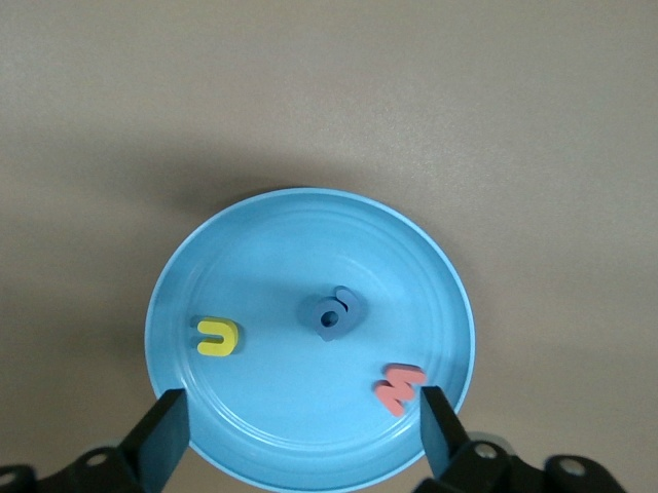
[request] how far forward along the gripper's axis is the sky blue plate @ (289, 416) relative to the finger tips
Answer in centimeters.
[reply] approximately 9.4cm
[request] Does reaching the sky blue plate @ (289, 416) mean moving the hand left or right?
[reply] left
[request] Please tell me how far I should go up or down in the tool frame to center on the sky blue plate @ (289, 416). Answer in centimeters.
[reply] down: 6.4cm
